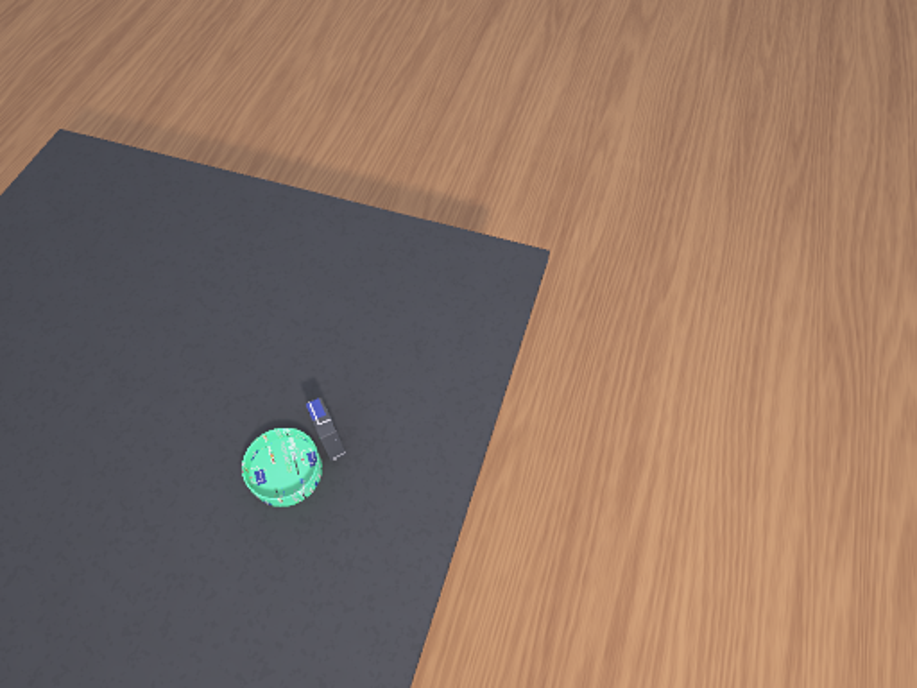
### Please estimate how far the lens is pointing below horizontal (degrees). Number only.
60

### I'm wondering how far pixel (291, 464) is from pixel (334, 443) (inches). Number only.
3.3

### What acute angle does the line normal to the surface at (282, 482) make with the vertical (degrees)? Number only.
0

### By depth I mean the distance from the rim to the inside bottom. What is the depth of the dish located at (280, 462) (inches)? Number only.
1.1

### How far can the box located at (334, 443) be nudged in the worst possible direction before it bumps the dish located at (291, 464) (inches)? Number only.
0.4

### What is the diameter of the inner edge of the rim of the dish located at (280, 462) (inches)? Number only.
3.9

